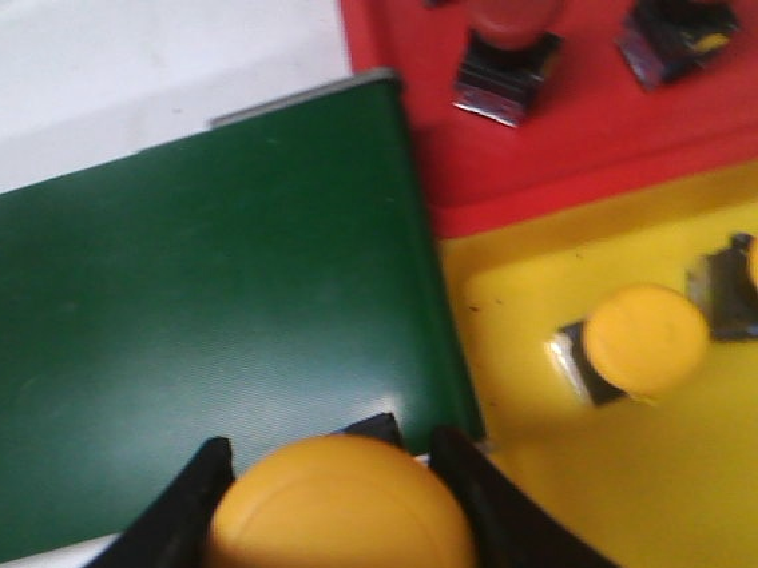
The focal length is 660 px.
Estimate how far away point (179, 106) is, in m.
0.356
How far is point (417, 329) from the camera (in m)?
0.241
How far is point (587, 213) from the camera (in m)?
0.282
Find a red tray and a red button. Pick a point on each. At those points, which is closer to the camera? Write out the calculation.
Red tray: at (599, 136), depth: about 31.3 cm
Red button: at (510, 26), depth: about 25.1 cm
Depths: 25.1 < 31.3
Answer: red button
